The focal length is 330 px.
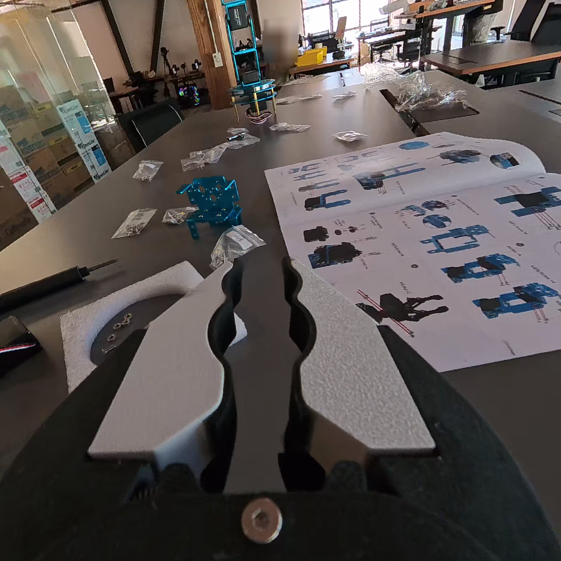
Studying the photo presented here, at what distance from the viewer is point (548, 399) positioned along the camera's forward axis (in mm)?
171

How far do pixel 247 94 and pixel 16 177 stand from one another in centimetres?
287.1

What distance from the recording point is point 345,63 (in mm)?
4060

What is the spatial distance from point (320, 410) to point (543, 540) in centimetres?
3.9

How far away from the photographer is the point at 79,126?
3.48 meters

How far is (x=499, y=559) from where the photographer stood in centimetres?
5.0

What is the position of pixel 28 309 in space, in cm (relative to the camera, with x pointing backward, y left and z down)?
(-31.0, 24.6, 2.9)

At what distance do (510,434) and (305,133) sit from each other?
63.3 centimetres

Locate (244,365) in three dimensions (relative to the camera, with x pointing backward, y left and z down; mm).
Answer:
(-216, 25, 56)

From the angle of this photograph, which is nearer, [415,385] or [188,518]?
[188,518]

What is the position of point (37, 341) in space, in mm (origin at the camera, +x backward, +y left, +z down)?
(-254, 195, 49)

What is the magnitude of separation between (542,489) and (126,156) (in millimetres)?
4946

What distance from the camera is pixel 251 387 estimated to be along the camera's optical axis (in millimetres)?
201

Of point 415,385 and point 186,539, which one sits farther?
point 415,385

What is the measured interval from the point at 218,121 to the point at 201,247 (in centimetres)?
70.4

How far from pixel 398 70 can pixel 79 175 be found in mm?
3170

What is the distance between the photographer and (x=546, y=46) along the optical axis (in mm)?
2711

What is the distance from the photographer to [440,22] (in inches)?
205.69

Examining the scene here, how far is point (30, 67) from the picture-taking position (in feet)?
9.71

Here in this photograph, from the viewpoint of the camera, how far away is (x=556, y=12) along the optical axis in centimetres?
274.7
